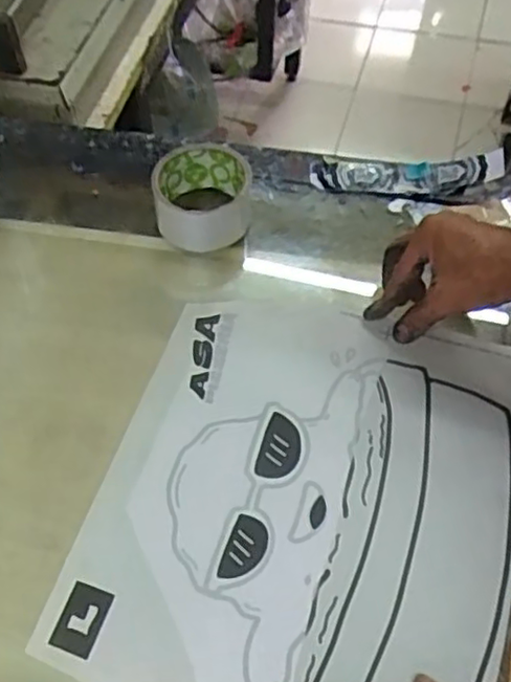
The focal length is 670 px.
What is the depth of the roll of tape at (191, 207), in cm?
60.6
